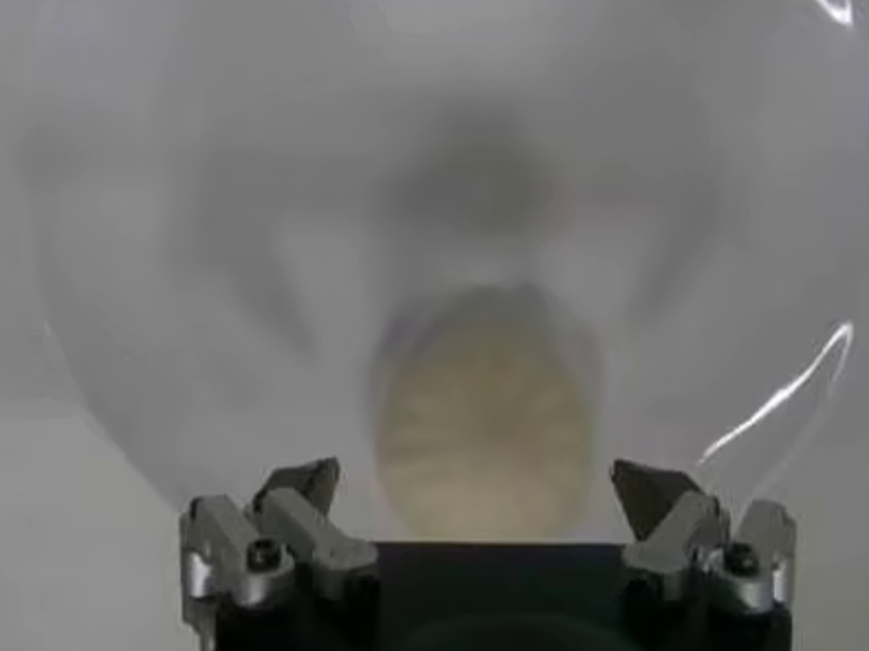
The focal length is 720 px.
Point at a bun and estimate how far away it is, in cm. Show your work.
Position in the image: (485, 423)
Endpoints: (377, 416), (592, 416)
Size in the image = 592 − 377 = 215 px
Real size ≈ 8.6 cm
Distance = focal length × real size / size in the image = 720 × 8.6 / 215 = 28.8 cm
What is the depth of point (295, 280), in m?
0.272
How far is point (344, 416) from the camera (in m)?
0.277
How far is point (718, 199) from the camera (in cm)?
29.1
